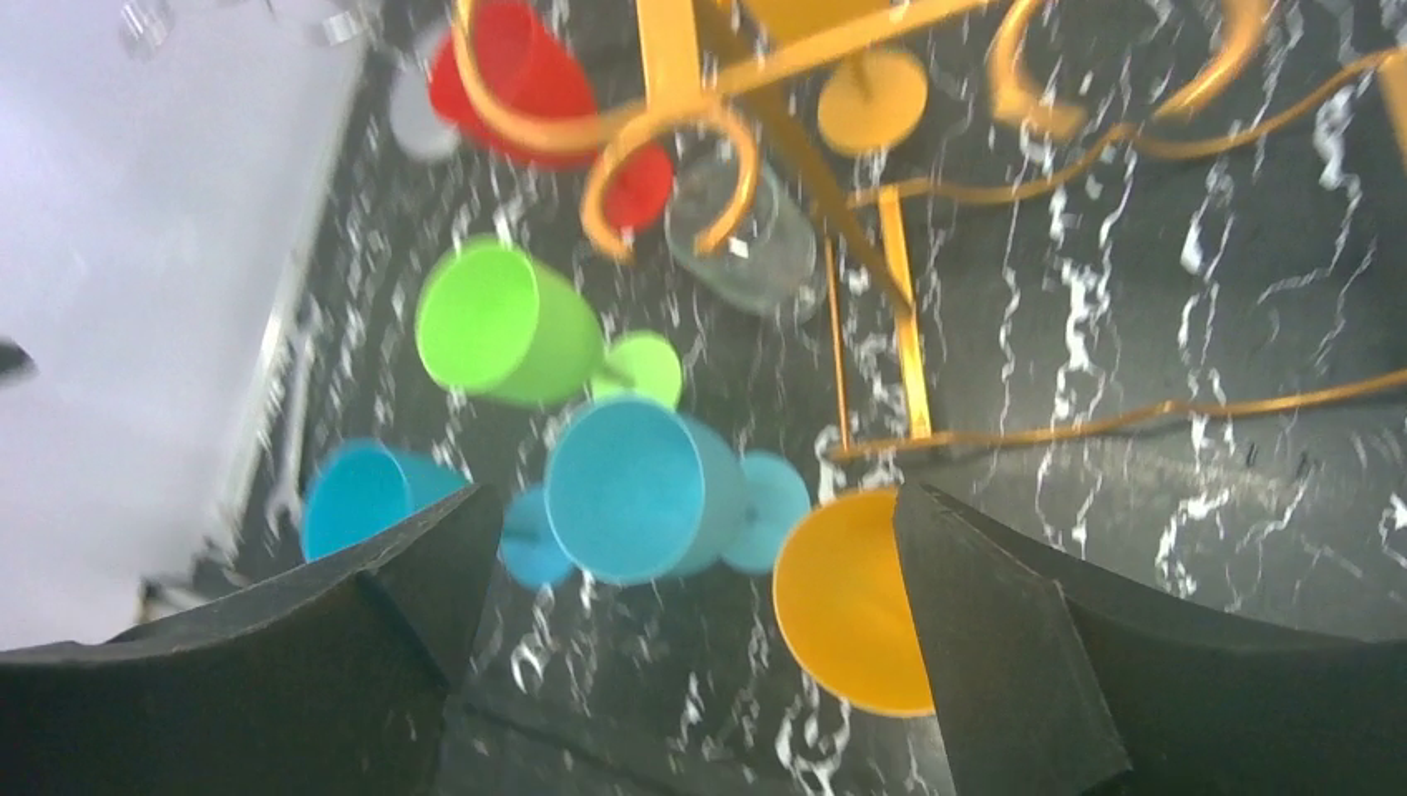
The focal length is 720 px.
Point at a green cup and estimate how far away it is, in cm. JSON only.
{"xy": [545, 357], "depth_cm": 38.0}
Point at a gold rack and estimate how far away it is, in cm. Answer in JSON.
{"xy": [686, 100], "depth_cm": 13.9}
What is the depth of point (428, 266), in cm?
64.6
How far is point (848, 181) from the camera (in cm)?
48.6
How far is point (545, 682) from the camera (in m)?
0.510
